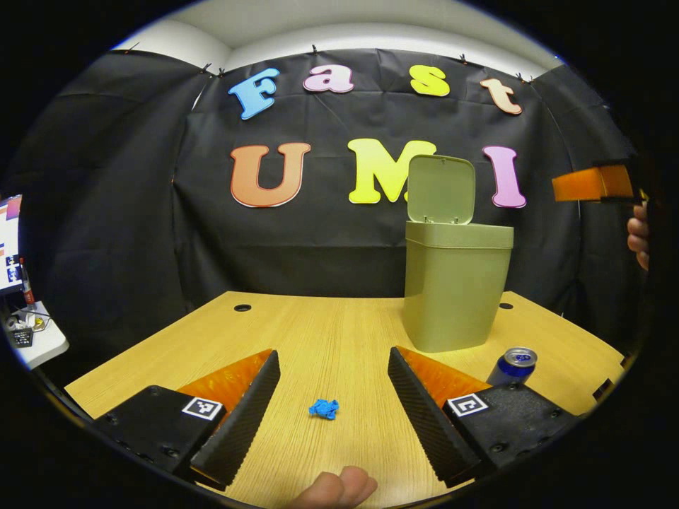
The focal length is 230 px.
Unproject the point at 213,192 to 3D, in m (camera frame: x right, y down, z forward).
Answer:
(-0.543, -0.306, 0.836)

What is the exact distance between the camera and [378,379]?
0.30 metres

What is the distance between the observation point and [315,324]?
0.51 m

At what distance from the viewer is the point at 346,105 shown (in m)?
0.83

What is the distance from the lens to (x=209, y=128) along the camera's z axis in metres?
0.81

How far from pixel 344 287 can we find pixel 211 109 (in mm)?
1217

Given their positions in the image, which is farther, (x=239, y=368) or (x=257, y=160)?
(x=257, y=160)

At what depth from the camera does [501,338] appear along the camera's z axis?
0.38 meters

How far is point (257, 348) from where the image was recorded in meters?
0.39

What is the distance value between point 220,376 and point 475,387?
13.2cm

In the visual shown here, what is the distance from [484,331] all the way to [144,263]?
44.79 inches

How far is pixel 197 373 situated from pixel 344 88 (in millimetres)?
1279

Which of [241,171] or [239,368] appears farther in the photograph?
[241,171]

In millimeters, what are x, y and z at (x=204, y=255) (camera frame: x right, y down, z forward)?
(-587, 3, 864)

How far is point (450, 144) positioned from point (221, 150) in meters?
1.00

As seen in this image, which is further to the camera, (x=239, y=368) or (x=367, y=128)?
(x=367, y=128)

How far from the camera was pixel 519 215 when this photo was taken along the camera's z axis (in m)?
0.68

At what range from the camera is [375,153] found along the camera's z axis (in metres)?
0.82

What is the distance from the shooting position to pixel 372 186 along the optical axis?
0.84 metres

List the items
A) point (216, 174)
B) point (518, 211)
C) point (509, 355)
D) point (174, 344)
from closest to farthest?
point (509, 355)
point (174, 344)
point (518, 211)
point (216, 174)

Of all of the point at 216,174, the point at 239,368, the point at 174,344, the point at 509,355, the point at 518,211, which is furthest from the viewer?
the point at 216,174

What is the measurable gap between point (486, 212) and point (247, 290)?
1034 millimetres

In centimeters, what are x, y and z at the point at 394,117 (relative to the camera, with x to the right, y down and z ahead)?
(24.3, -68.5, 80.7)
